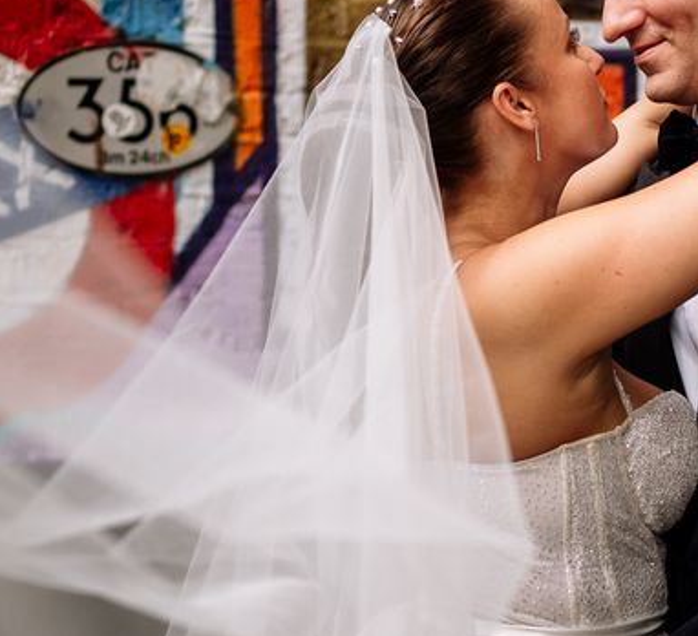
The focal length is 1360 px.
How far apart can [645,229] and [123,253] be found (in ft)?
6.72

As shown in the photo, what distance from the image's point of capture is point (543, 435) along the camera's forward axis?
1.58 m

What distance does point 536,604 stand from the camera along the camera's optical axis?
5.21 feet

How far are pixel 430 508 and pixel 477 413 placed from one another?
0.12m

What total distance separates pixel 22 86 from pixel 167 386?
1.46 meters

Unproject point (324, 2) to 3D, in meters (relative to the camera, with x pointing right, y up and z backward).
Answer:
(-0.06, 0.80, -3.40)

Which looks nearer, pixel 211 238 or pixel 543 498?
pixel 543 498

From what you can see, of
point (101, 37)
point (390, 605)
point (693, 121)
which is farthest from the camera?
point (101, 37)

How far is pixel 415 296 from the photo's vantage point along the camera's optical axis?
5.22 ft

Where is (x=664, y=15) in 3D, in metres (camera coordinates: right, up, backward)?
(0.44, 0.42, -1.86)

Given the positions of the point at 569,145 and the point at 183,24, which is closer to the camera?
the point at 569,145

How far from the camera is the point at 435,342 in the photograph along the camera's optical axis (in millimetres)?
1560

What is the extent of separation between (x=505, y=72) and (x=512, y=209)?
174mm

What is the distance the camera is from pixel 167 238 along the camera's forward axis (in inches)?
131

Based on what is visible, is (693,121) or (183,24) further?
(183,24)

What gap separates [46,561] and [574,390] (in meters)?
1.01

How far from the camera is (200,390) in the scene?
1.93m

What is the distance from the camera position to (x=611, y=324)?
1.48 m

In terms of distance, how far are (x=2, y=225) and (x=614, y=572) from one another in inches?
79.3

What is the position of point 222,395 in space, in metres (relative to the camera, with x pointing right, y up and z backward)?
(-0.18, -0.11, -1.92)

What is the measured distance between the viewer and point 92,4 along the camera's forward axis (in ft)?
10.6

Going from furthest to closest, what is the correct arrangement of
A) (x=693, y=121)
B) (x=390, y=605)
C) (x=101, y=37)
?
(x=101, y=37)
(x=693, y=121)
(x=390, y=605)

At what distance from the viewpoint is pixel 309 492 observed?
1.60 metres
